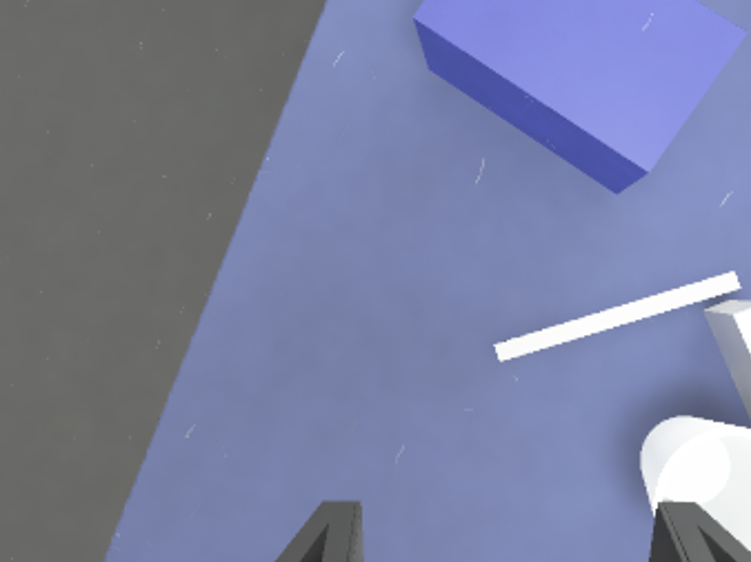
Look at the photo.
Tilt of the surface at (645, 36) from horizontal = 0 degrees
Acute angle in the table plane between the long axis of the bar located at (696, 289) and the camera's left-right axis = 17 degrees
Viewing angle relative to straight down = 9 degrees
